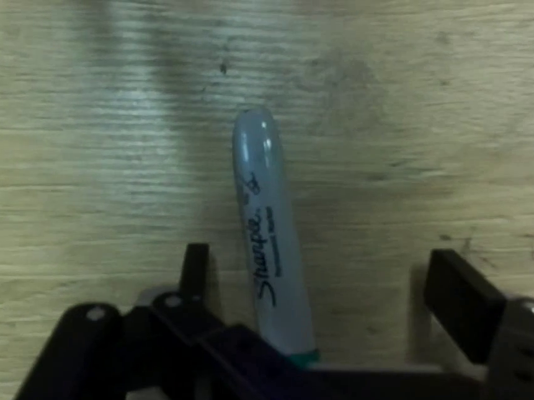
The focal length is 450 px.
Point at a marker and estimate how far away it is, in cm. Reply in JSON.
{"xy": [268, 230], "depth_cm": 15.8}
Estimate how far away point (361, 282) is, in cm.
17.5
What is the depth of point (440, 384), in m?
0.09
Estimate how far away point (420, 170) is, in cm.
17.7
